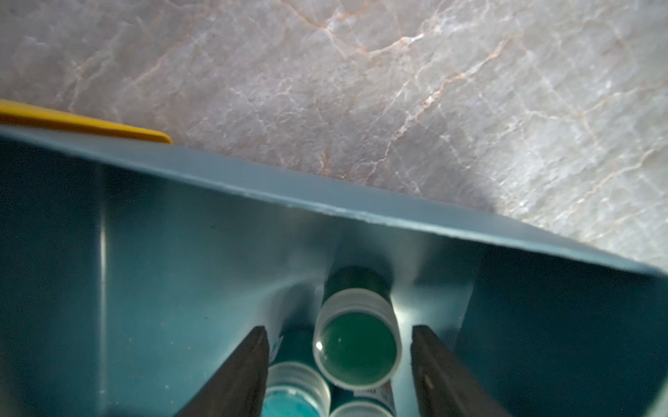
Q: Which is nearest the camera out of the point at [189, 305] and the point at [518, 21]?
A: point at [518, 21]
